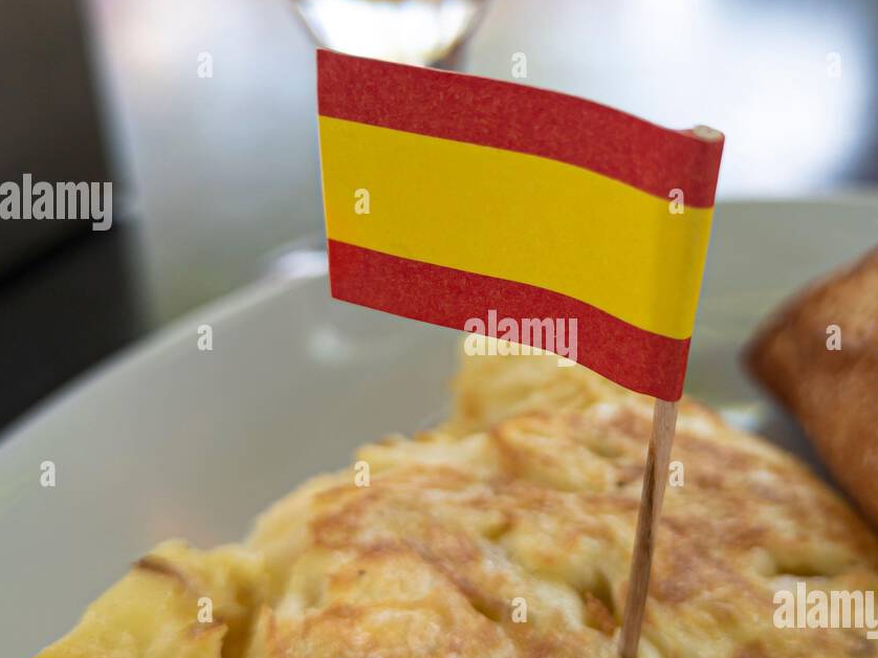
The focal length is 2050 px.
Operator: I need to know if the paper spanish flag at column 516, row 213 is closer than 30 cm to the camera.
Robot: Yes
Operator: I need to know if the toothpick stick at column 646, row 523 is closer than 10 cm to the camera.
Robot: No
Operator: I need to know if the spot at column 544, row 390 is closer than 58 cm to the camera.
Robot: Yes
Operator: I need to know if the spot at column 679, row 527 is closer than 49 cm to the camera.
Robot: Yes
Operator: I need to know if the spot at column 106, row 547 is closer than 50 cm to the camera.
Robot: Yes
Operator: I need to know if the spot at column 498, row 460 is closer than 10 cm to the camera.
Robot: No
